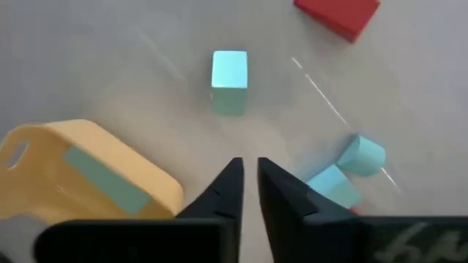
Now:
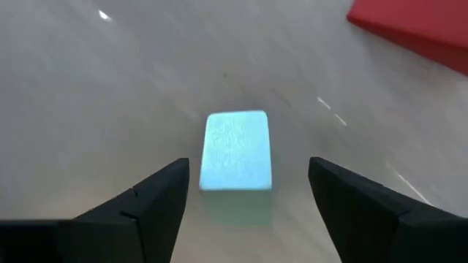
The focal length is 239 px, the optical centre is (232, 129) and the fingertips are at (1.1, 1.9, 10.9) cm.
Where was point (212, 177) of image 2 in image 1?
[217, 81]
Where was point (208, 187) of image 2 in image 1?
[215, 86]
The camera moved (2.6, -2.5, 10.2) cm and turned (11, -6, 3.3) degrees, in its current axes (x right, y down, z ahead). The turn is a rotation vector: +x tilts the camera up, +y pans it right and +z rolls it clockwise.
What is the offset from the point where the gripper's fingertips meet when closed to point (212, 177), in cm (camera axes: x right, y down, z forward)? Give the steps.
In image 1: (217, 81)
Lens distortion: small
Corrected for the turn = (217, 81) rotated by (-11, 6, -3.3) degrees = (241, 128)
Parallax in y = 128 − 177 = -49 px
Pixels from centre = 128 − 129 = -1 px
Depth = (focal length × move down − pixels from centre × move ahead) / parallax = (239 × (-2.5) − (-1) × 10.2) / (-49) = (-597.5 − (-10.2)) / (-49) = -587.3 / (-49) = 12.0 cm
Right of the camera = (x − centre x) × depth / focal length = (212 − 232) × 12.0 / 239 = -1.0 cm
Down from the camera = (y − centre y) × depth / focal length = (177 − 129) × 12.0 / 239 = 2.4 cm
From the fingertips = (right, down, depth) − fingertips = (-1.0, 2.4, 12.0) − (1.1, 1.9, 10.9) = (-2.1, 0.5, 1.1) cm
Would closing now pinch that exact spot? maybe
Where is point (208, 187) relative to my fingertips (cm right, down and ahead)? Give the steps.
In image 1: (215, 86)
Lens distortion: small
Corrected for the turn = (215, 86) rotated by (-11, 6, -3.3) degrees = (239, 133)
Parallax in y = 133 − 187 = -54 px
Pixels from centre = 133 − 129 = 4 px
Depth = (focal length × move down − pixels from centre × move ahead) / parallax = (239 × (-2.5) − 4 × 10.2) / (-54) = (-597.5 − 40.8) / (-54) = -638.3 / (-54) = 11.8 cm
Right of the camera = (x − centre x) × depth / focal length = (208 − 232) × 11.8 / 239 = -1.2 cm
Down from the camera = (y − centre y) × depth / focal length = (187 − 129) × 11.8 / 239 = 2.9 cm
From the fingertips = (right, down, depth) − fingertips = (-1.2, 2.9, 11.8) − (1.1, 1.9, 10.9) = (-2.3, 1.0, 0.9) cm
Would closing now pinch that exact spot? maybe
